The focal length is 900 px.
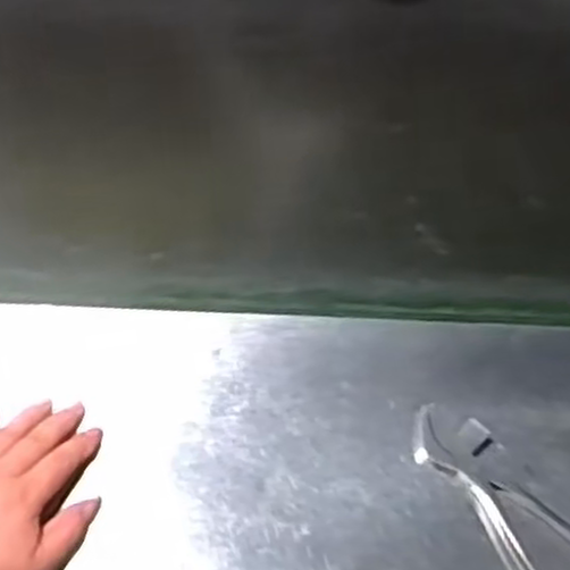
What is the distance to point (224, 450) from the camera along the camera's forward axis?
63.2cm

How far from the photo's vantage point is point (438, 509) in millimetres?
638

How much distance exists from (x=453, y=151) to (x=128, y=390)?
0.38 metres

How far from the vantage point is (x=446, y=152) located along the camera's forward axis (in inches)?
32.99

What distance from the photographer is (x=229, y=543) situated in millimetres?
603

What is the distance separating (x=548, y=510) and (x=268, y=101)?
1.474 feet

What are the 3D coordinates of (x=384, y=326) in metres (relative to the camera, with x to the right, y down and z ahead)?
(0.071, 0.032, 0.674)

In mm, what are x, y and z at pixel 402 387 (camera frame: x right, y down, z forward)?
(85, 77, 675)

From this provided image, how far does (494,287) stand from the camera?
76.6cm

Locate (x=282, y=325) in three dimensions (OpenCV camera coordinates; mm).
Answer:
(-3, 31, 670)

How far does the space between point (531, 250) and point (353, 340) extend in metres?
0.21

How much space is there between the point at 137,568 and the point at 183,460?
0.267 feet

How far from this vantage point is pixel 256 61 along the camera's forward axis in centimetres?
87.2

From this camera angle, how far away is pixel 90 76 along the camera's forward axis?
2.688 feet

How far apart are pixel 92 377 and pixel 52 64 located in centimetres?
32.6

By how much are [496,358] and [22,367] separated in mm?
350

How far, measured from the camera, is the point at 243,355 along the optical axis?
65.9cm

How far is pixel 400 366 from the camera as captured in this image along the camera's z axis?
0.68 meters
